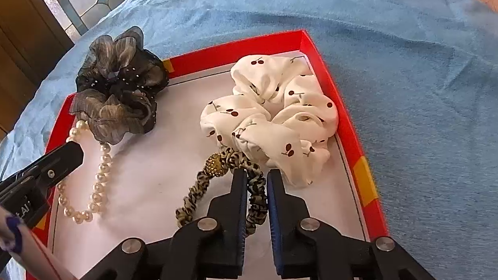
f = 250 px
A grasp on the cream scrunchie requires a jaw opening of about 6.9cm.
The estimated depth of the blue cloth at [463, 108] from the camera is 15.0cm.
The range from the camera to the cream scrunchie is 14.4cm.
